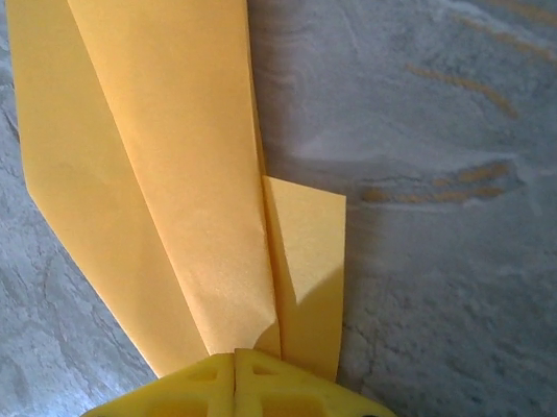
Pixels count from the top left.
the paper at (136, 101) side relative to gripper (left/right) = Left.
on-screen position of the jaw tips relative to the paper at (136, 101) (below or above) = Below.
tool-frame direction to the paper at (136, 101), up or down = Up.
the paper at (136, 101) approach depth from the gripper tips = 3.3cm.
